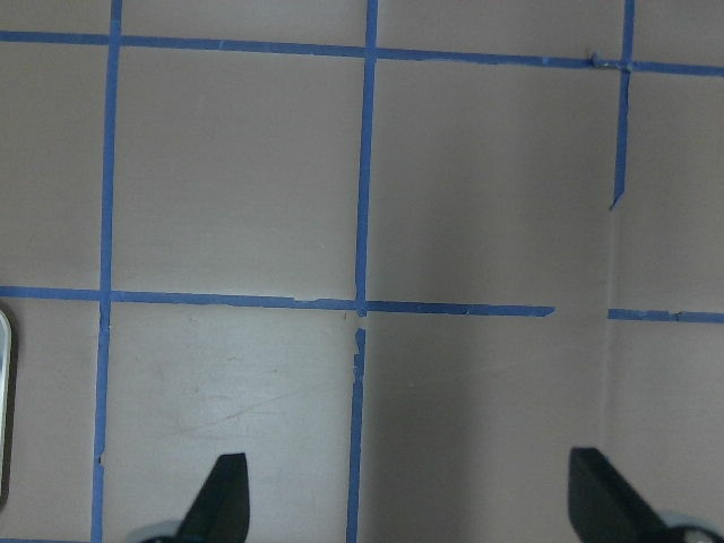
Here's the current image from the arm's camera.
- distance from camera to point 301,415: 49.9 cm
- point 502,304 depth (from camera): 50.2 cm
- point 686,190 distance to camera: 50.5 cm
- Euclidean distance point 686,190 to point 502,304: 21.0 cm
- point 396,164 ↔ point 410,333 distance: 16.2 cm
